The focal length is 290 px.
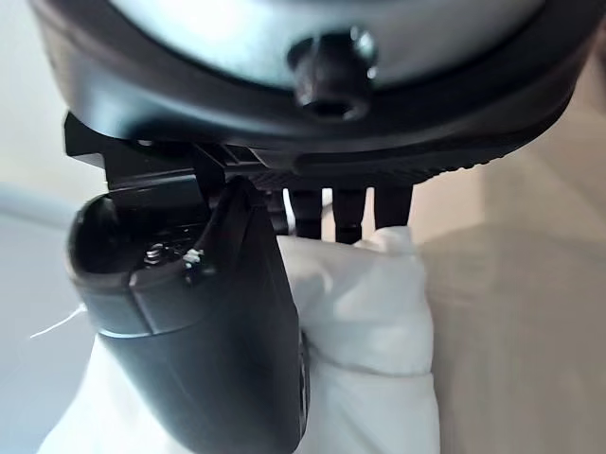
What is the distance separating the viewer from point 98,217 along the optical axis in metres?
0.061

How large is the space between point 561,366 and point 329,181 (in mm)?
142

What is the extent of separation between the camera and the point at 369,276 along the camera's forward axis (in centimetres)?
11.2

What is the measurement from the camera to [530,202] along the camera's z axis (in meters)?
0.147

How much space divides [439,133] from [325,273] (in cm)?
6.9

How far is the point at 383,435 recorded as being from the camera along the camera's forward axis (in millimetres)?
113

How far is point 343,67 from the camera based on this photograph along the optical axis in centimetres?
4.2

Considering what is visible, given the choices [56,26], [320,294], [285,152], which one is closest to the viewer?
[56,26]

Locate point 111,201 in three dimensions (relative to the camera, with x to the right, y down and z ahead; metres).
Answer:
(-0.042, -0.006, 0.061)

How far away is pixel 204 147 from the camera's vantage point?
0.063 metres

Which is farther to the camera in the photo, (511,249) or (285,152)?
(511,249)

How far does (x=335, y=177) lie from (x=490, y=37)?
1.82 inches

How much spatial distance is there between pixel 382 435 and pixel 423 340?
4.1 cm

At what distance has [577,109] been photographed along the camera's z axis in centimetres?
16.6

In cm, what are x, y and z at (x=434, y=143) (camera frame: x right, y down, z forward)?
(2.7, -1.9, 6.3)

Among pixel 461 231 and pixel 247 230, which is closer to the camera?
pixel 247 230

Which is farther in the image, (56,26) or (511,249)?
(511,249)

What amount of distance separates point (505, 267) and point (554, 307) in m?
0.030

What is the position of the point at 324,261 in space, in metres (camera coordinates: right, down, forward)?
(0.006, 0.012, 0.112)

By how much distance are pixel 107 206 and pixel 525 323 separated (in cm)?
16.6

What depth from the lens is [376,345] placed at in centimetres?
11.4

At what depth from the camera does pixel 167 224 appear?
62 millimetres

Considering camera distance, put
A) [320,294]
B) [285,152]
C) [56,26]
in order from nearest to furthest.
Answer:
1. [56,26]
2. [285,152]
3. [320,294]
